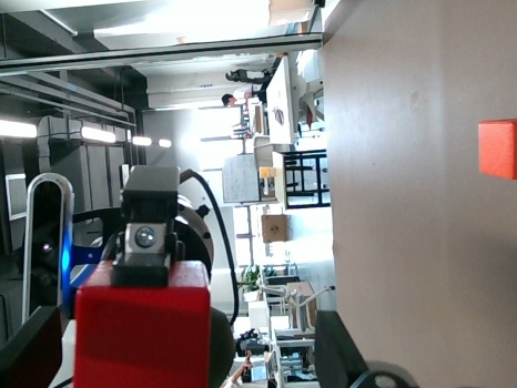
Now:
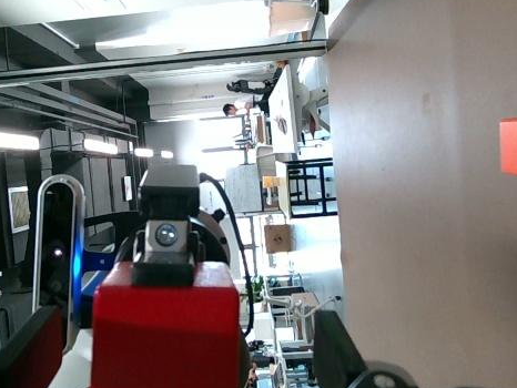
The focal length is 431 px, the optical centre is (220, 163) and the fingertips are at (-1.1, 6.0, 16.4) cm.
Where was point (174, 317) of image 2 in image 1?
[146, 314]
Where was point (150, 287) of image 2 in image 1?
[128, 287]
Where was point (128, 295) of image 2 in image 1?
[107, 295]
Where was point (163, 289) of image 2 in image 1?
[140, 289]
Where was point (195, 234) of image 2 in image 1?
[174, 235]
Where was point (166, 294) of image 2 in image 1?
[143, 293]
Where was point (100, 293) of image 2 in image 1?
[82, 292]
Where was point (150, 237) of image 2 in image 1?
[130, 240]
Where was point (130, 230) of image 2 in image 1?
[115, 227]
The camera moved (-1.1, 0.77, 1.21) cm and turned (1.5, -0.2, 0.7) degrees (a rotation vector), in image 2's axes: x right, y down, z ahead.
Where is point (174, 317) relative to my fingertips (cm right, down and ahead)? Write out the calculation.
In image 1: (146, 314)
Lens distortion: small
Corrected for the turn = (146, 314) rotated by (-1.5, 0.2, -0.7) degrees = (149, 328)
Disparity in x = 149 − 174 = -25 px
Pixels from centre = 149 − 220 = -71 px
Depth = (focal length × move right − pixels from centre × move ahead) / disparity = (431 × (-1.1) − (-71) × 1.21) / (-25) = (-474.1 − (-85.91)) / (-25) = -388.19 / (-25) = 15.5 cm
Right of the camera = (x − centre x) × depth / focal length = (174 − 220) × 15.5 / 431 = -1.7 cm
Down from the camera = (y − centre y) × depth / focal length = (317 − 163) × 15.5 / 431 = 5.5 cm
Offset = (right, down, depth) − fingertips = (-1.7, 5.5, 15.5) − (-1.1, 6.0, 16.4) = (-0.6, -0.5, -0.9) cm
Is that point where the fingertips would close? yes
